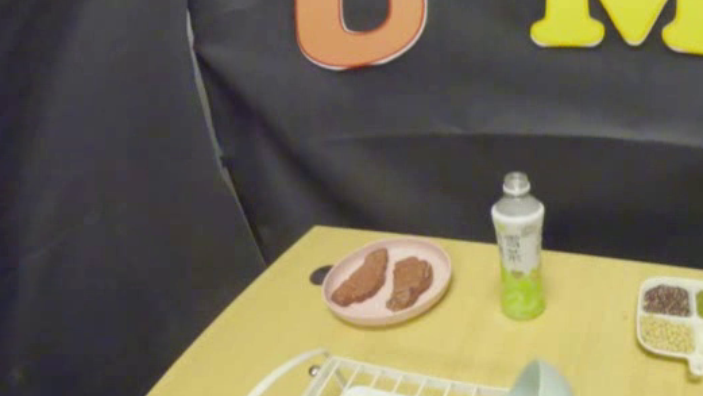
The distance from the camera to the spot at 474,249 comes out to 73.9 cm.
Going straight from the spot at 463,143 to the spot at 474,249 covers 21.5 cm.
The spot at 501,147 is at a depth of 70.4 cm.
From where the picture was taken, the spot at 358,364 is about 43.4 cm away.
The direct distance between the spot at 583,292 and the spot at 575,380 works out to 19.1 cm.
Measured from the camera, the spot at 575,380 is 39.3 cm away.
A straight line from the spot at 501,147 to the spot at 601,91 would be 20.2 cm long.
